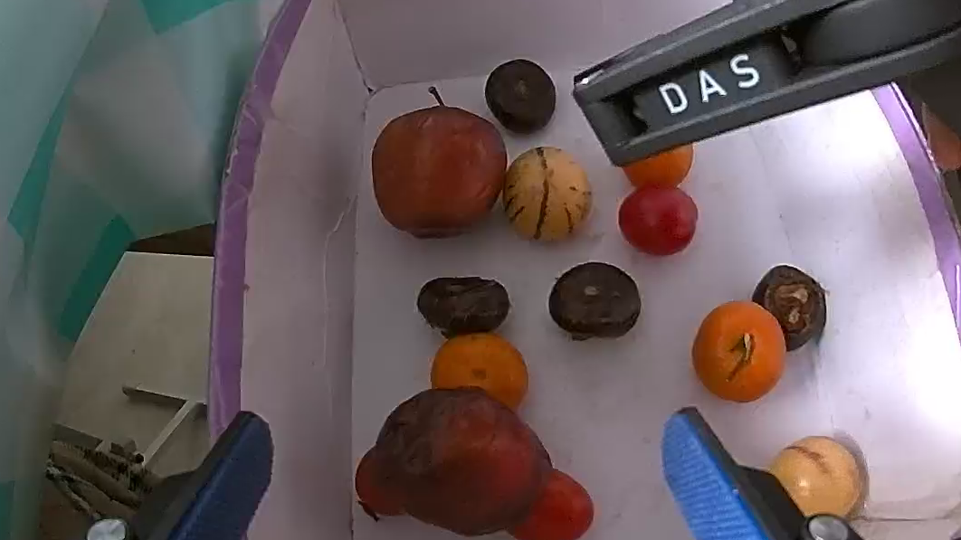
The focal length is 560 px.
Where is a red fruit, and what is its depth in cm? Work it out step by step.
Position in the image: (654, 217)
Opposite edges: (657, 186), (657, 254)
Span in the image = 254 - 186 = 68 px
Actual span ~ 3.3 cm
Distance = focal length * actual span / span in the image = 560 * 3.3 / 68 = 27.2 cm
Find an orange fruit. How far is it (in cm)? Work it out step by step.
Position in the image: (473, 360)
Opposite edges: (436, 354), (527, 377)
Span in the image = sqrt((527 - 436)**2 + (377 - 354)**2) = 94 px
Actual span ~ 3.9 cm
Distance = focal length * actual span / span in the image = 560 * 3.9 / 94 = 23.2 cm
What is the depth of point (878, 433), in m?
0.193
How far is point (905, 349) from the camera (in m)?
0.180
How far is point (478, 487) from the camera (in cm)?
17.2
